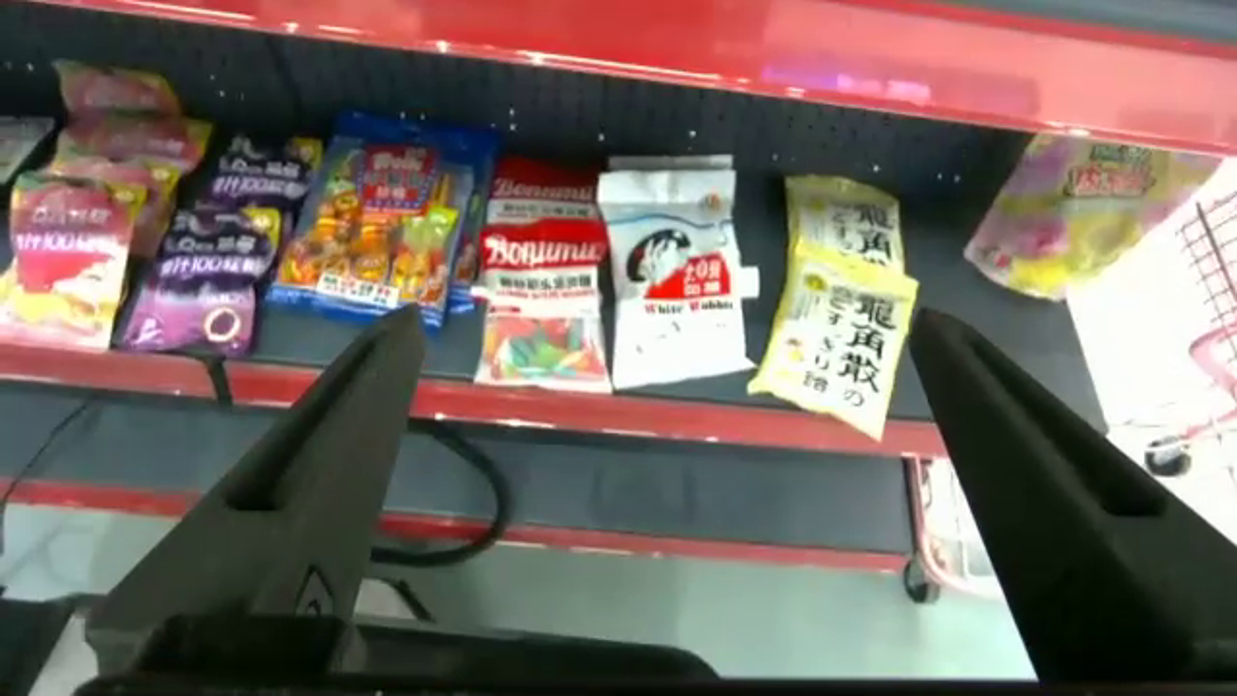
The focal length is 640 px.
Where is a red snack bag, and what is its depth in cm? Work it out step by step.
Location: (544, 234)
Opposite edges: (480, 277), (595, 274)
Size in the image = √((595 − 480)² + (277 − 274)²) = 115 px
Actual size ≈ 11.1 cm
Distance from the camera = focal length × actual size ÷ size in the image = 640 × 11.1 ÷ 115 = 61.8 cm
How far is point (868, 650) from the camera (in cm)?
99.4
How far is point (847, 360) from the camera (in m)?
0.617
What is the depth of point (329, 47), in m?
0.616
